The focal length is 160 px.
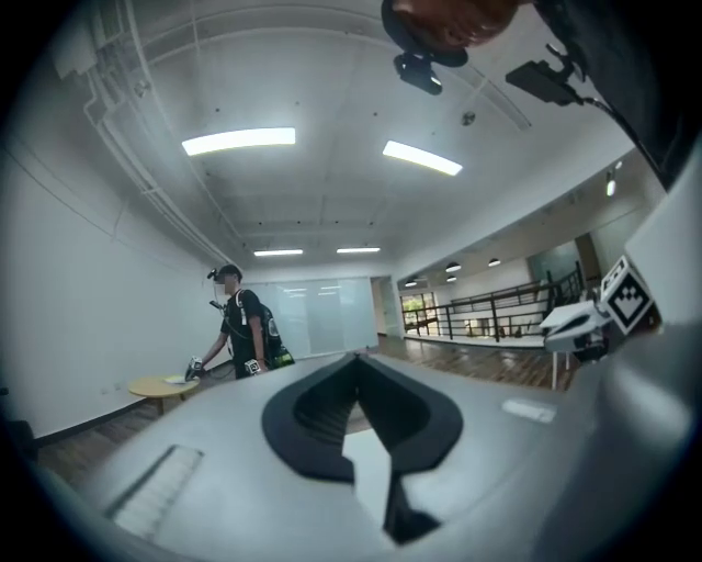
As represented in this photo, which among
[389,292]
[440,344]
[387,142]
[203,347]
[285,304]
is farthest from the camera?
[389,292]

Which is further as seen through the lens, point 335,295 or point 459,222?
point 335,295

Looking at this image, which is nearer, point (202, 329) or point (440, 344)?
point (202, 329)

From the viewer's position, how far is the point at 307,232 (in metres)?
3.993

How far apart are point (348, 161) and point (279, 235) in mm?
2493

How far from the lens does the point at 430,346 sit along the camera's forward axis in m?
3.470

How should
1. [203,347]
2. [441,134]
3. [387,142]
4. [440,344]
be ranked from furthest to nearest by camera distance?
[440,344] > [203,347] > [441,134] > [387,142]

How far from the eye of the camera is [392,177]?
277.3 cm

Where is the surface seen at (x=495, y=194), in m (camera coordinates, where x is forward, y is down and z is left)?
(2.097, -1.369, -2.355)

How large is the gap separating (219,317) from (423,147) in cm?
527.3

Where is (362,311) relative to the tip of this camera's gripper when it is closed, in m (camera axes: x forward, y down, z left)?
(4.666, 0.935, -0.267)

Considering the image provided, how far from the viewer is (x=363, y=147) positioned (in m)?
2.096

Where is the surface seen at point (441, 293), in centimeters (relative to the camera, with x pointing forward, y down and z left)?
(472.7, 50.0, -269.9)

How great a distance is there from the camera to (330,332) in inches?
172.73

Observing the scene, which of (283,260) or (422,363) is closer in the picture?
(422,363)

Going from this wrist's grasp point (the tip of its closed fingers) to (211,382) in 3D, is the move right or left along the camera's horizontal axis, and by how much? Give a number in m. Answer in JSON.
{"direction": "left", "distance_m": 2.427}

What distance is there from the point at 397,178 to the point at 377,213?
116.5cm

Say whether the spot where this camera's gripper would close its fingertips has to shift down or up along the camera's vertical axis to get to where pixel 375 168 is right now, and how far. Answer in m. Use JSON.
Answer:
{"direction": "up", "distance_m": 1.913}

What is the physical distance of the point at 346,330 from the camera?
4502mm

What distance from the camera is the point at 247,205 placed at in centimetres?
283.0

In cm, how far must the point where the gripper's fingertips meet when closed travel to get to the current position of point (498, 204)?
331.5

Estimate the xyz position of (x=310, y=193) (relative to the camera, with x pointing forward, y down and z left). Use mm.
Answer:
(2936, -1598, 804)

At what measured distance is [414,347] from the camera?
12.002ft

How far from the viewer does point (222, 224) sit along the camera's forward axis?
2907mm

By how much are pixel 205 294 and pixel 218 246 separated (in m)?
1.162

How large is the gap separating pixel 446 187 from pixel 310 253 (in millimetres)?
3869

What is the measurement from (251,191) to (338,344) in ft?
13.399
